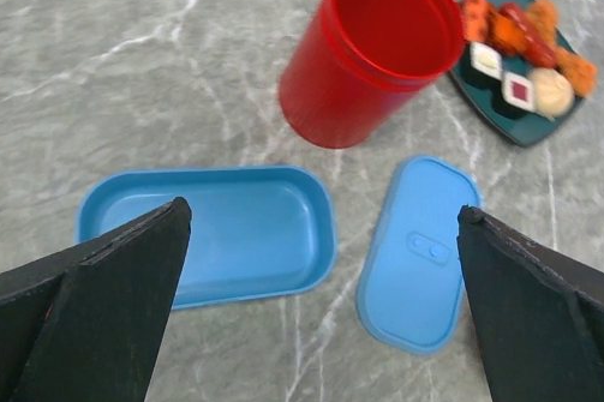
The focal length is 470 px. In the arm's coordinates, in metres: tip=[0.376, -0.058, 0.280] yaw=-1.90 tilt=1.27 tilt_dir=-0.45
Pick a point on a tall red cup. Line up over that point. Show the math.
Tall red cup: at (383, 35)
Going straight down, the gripper lands at: (224, 289)
Gap right in the picture: about 0.107 m
Gap up in the picture: about 0.212 m
Picture right, in the arm's axes = (cos(yaw), sin(yaw)) = (cos(-1.90), sin(-1.90)) = (-0.323, -0.946)
Picture up, in the arm's axes = (-sin(yaw), cos(yaw)) = (0.946, -0.323)
Move = gap right * picture right + gap up * picture up = 0.107 * (-0.323, -0.946) + 0.212 * (0.946, -0.323) = (0.166, -0.170) m
New position = tip + move = (0.376, -0.058) + (0.166, -0.170) = (0.542, -0.228) m
Length of the move = sqrt(0.166^2 + (-0.170)^2) = 0.238 m
Lined up before moving (within 0.02 m)? 0.238 >= 0.02, so no
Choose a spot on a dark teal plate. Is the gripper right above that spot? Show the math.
Dark teal plate: at (525, 131)
Going straight down, the gripper lands at: (224, 289)
Gap right in the picture: about 0.309 m
Gap up in the picture: about 0.182 m
Picture right, in the arm's axes = (cos(yaw), sin(yaw)) = (cos(-1.90), sin(-1.90)) = (-0.323, -0.946)
Picture up, in the arm's axes = (-sin(yaw), cos(yaw)) = (0.946, -0.323)
Move = gap right * picture right + gap up * picture up = 0.309 * (-0.323, -0.946) + 0.182 * (0.946, -0.323) = (0.072, -0.351) m
New position = tip + move = (0.376, -0.058) + (0.072, -0.351) = (0.448, -0.409) m
Length of the move = sqrt(0.072^2 + (-0.351)^2) = 0.358 m
Lined up (within 0.02 m)? 0.358 >= 0.02, so no
